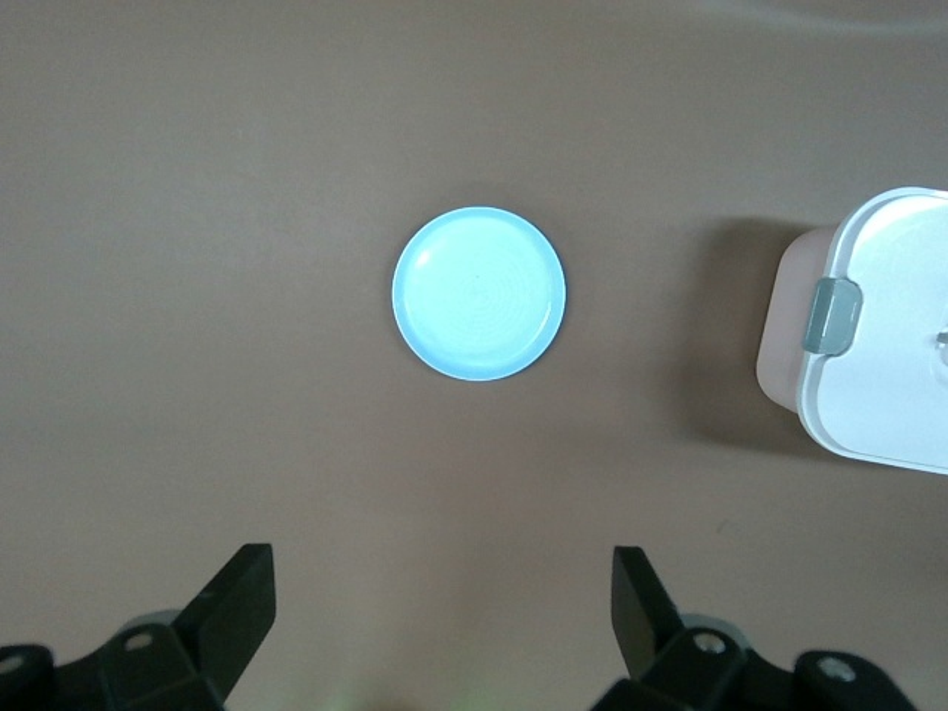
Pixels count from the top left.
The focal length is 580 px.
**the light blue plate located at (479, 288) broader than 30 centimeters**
no

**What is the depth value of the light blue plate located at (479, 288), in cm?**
I'd say 62.5 centimeters.

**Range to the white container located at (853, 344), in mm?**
490 millimeters or so.

